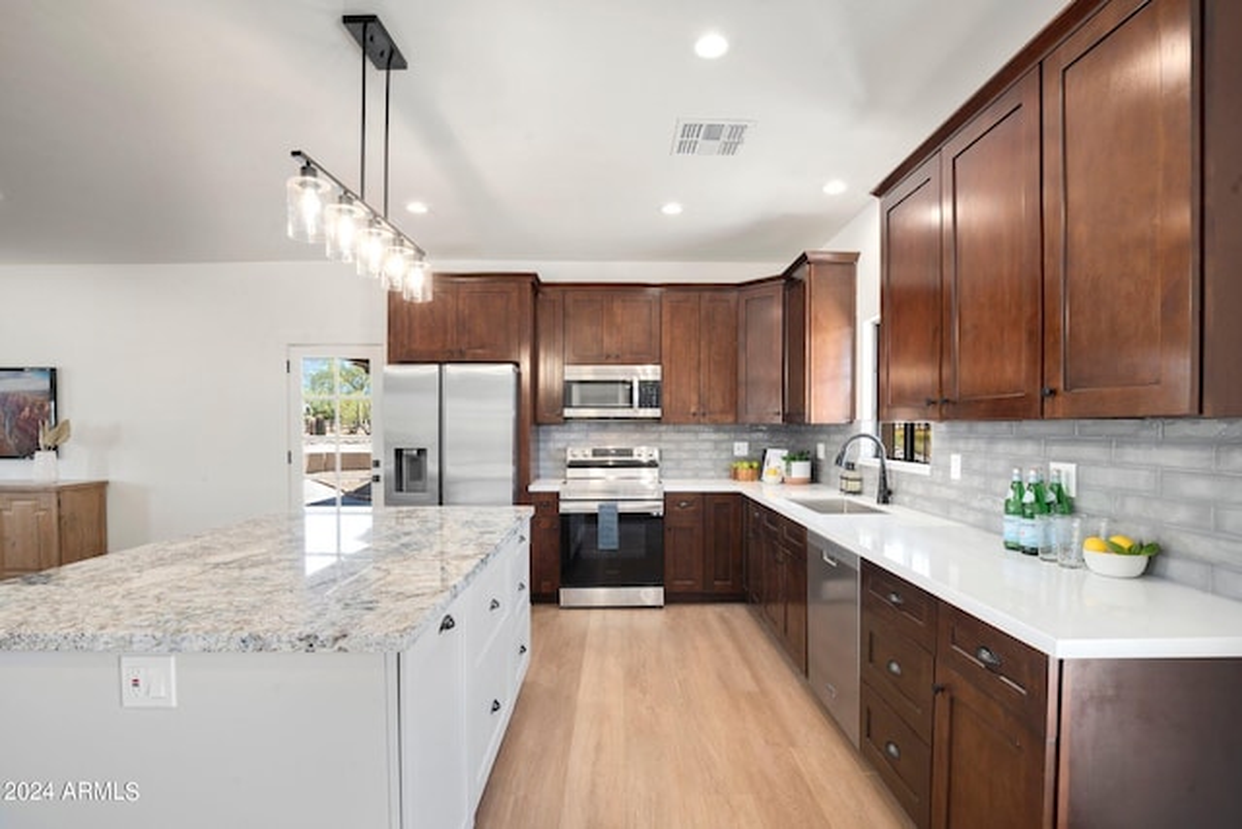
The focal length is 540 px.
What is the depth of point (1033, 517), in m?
1.820
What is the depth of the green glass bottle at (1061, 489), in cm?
180.4
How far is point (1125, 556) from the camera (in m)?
1.514
